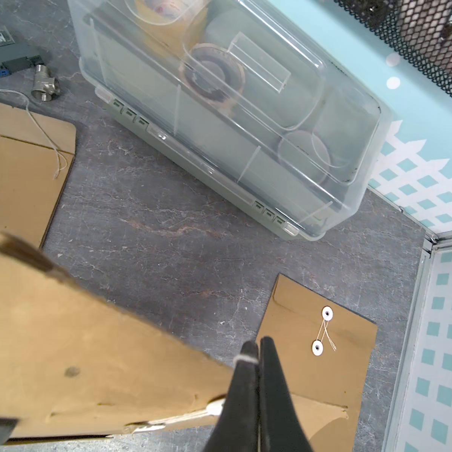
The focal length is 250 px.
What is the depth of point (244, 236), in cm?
48.9
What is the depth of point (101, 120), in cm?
45.5
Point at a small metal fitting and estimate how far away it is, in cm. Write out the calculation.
Pixel: (45, 88)
Edges: (44, 101), (49, 69)
Size in the image = √((49 - 44)² + (101 - 69)²) = 32 px
Physical size ≈ 5.4 cm
Depth = focal length · physical size / size in the image = 250 · 5.4 / 32 = 42.2 cm
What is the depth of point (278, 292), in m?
0.480
